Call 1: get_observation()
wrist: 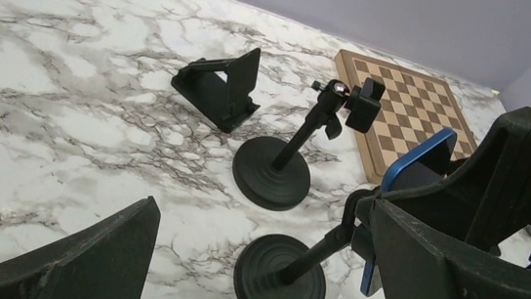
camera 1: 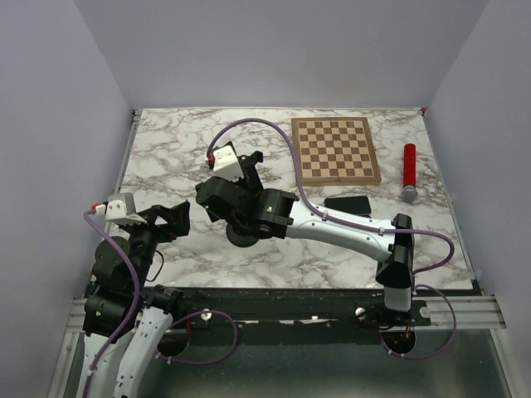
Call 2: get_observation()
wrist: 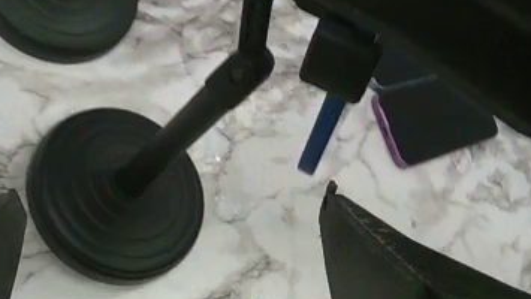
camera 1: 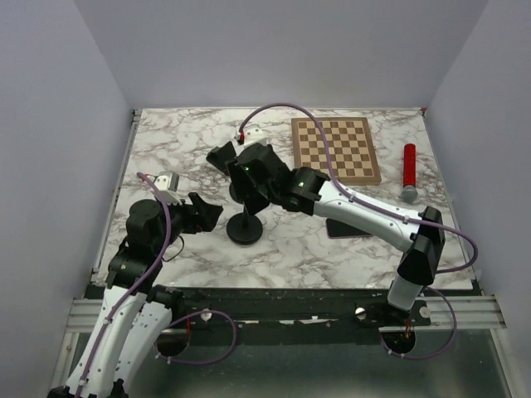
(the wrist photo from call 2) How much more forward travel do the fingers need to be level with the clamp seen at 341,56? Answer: Along the tool axis, the clamp seen at 341,56 sits beyond the tool tip by 0.059 m.
